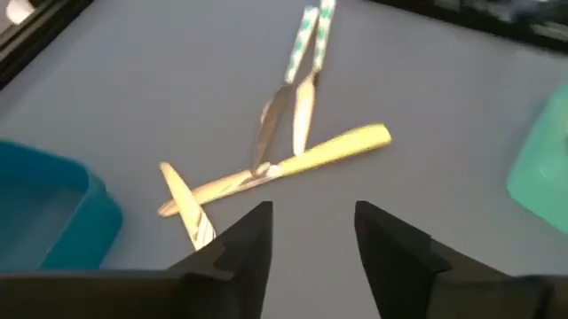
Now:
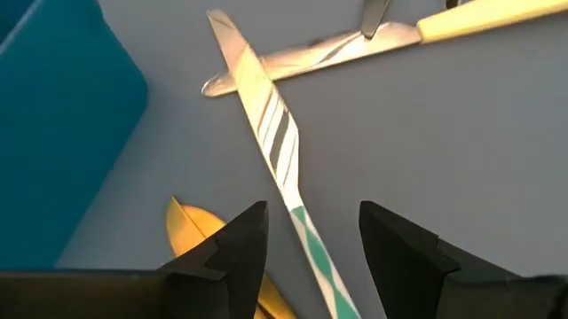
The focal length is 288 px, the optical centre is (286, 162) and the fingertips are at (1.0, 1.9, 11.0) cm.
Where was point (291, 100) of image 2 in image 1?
[211, 216]
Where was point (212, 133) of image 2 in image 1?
[164, 240]
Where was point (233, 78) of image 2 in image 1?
[176, 202]
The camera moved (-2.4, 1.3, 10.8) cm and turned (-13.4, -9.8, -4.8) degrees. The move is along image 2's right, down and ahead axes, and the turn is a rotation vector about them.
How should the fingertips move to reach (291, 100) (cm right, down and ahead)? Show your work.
Match in image 1: (211, 216)
Lens distortion: small
Without the rotation = (211, 216) rotated by (13.4, 9.8, 4.8) degrees = (261, 143)
Parallax in y = 143 - 100 = 43 px
Pixels from centre = 143 - 162 = -19 px
Depth = (focal length · move down - pixels from centre · move ahead) / parallax = (288 · 1.3 - (-19) · 10.8) / 43 = (374.4 - (-205.2)) / 43 = 579.6 / 43 = 13.5 cm
Right of the camera = (x - centre x) · depth / focal length = (291 - 286) · 13.5 / 288 = 0.2 cm
Down from the camera = (y - centre y) · depth / focal length = (100 - 162) · 13.5 / 288 = -2.9 cm
Offset = (right, down, depth) - fingertips = (0.2, -2.9, 13.5) - (1.0, 1.9, 11.0) = (-0.8, -4.8, 2.5) cm
Would the fingertips close on that exact spot? no
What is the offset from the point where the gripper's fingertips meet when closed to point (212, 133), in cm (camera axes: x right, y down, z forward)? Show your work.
Match in image 1: (164, 240)
Lens distortion: small
Without the rotation = (164, 240) rotated by (13.4, 9.8, 4.8) degrees = (219, 161)
Parallax in y = 161 - 133 = 28 px
Pixels from centre = 161 - 162 = -1 px
Depth = (focal length · move down - pixels from centre · move ahead) / parallax = (288 · 1.3 - (-1) · 10.8) / 28 = (374.4 - (-10.8)) / 28 = 385.2 / 28 = 13.8 cm
Right of the camera = (x - centre x) · depth / focal length = (212 - 286) · 13.8 / 288 = -3.5 cm
Down from the camera = (y - centre y) · depth / focal length = (133 - 162) · 13.8 / 288 = -1.4 cm
Offset = (right, down, depth) - fingertips = (-3.5, -1.4, 13.8) - (1.0, 1.9, 11.0) = (-4.5, -3.3, 2.8) cm
Would the fingertips close on that exact spot? no
